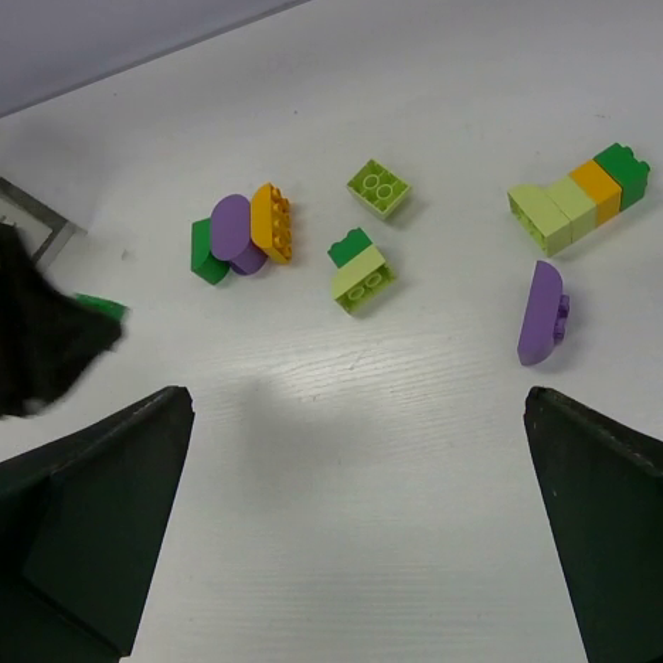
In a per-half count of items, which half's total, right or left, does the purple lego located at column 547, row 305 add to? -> Right.
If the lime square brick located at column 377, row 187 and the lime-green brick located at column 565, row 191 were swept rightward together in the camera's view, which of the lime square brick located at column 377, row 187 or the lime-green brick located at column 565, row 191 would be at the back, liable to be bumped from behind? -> The lime square brick.
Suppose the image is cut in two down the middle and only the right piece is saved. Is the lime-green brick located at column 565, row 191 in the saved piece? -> Yes.
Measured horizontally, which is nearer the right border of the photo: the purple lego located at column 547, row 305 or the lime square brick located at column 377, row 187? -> The purple lego.
